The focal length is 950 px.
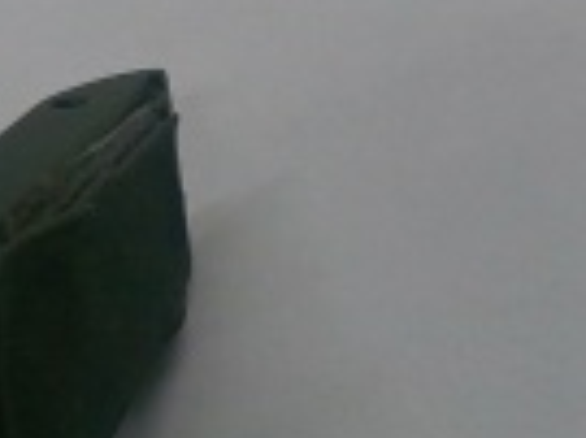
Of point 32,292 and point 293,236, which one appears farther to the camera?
point 293,236

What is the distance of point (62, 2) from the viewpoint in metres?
0.132

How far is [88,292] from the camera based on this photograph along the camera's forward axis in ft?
0.254

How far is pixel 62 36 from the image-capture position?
129mm

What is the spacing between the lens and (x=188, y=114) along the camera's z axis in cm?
12.0

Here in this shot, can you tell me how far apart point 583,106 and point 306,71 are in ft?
0.116

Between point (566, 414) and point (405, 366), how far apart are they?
0.68 inches

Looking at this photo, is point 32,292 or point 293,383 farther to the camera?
point 293,383

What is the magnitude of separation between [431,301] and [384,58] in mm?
34

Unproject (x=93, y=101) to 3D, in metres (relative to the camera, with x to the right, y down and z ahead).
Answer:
(-0.017, -0.011, 0.089)

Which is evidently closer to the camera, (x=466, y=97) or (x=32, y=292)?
(x=32, y=292)

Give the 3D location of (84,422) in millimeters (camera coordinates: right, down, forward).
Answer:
(-15, 15, 76)

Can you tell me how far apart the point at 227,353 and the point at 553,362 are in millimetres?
34

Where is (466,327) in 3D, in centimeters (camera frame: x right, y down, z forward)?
(1.9, 1.2, 10.0)

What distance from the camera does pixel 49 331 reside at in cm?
7.2

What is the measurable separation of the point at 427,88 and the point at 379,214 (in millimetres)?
19

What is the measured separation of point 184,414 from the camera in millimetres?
101

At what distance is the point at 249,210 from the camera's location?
11.2cm

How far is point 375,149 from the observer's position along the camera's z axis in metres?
0.113

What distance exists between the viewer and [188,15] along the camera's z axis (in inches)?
5.05

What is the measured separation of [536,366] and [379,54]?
0.150 ft
